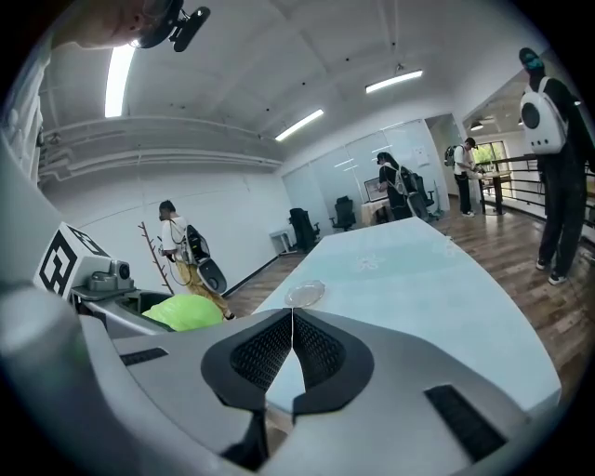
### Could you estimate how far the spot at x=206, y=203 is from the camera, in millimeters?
about 2554 mm

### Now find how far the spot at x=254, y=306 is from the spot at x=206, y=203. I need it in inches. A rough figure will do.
about 87 in

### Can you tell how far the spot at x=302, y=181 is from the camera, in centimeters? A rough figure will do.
about 409 cm

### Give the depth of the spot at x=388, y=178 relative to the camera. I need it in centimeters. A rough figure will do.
about 162 cm

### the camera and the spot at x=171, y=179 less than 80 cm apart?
no

